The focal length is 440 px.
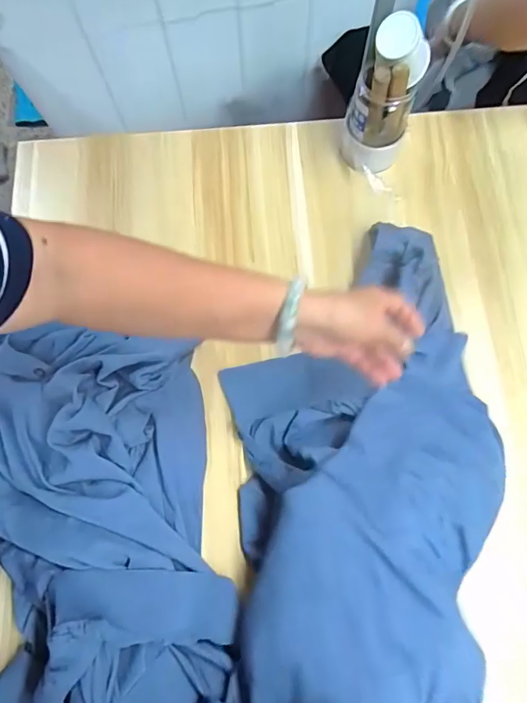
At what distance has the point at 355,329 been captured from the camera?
370 mm

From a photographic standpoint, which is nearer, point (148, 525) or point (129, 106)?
point (148, 525)

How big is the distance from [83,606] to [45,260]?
297 millimetres

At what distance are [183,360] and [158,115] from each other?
75.5cm

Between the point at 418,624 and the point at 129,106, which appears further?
the point at 129,106

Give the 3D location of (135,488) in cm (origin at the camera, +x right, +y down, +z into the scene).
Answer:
(-13.6, 14.7, 46.2)

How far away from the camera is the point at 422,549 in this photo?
401mm

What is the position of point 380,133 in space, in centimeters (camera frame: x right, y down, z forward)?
(16.6, -30.7, 64.2)

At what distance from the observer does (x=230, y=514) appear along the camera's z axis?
0.494m

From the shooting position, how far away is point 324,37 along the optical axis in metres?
0.975

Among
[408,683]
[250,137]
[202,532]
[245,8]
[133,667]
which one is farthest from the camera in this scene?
[245,8]

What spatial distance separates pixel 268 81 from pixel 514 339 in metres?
0.793

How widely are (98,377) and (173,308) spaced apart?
0.180 m

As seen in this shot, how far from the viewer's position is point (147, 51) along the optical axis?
0.881 m

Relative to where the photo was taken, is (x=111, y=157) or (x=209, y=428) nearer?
(x=209, y=428)

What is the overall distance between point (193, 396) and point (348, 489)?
220 millimetres

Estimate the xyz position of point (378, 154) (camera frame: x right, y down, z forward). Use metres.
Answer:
(0.154, -0.262, 0.605)

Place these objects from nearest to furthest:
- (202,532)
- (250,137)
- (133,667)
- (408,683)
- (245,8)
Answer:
(408,683), (133,667), (202,532), (250,137), (245,8)

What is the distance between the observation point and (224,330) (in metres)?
0.374

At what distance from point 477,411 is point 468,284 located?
0.232 m

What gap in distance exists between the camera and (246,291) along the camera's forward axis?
35.5 cm

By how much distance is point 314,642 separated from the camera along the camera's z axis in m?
0.381

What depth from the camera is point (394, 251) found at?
0.549 meters
